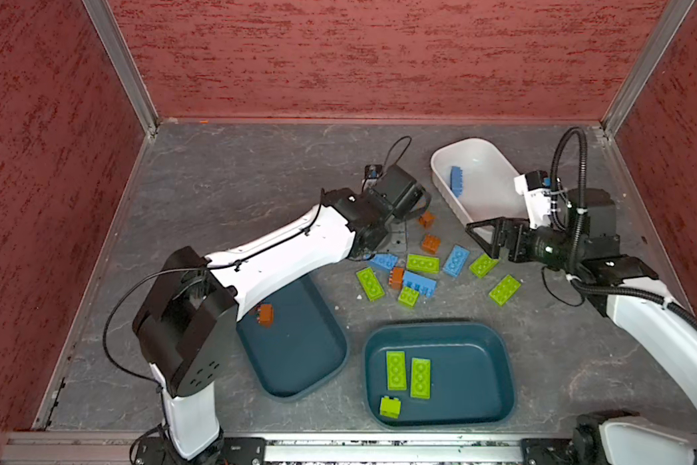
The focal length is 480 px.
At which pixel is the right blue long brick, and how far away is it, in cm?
(459, 256), 99.7 cm
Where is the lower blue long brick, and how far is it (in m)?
(423, 285), 0.930 m
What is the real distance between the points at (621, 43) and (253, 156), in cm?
90.4
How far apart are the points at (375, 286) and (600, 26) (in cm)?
75.7
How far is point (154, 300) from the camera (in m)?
0.496
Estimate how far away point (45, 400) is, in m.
0.856
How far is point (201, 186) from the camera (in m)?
1.114
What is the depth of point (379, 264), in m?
0.966
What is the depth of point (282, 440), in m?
0.783
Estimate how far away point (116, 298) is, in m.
0.934
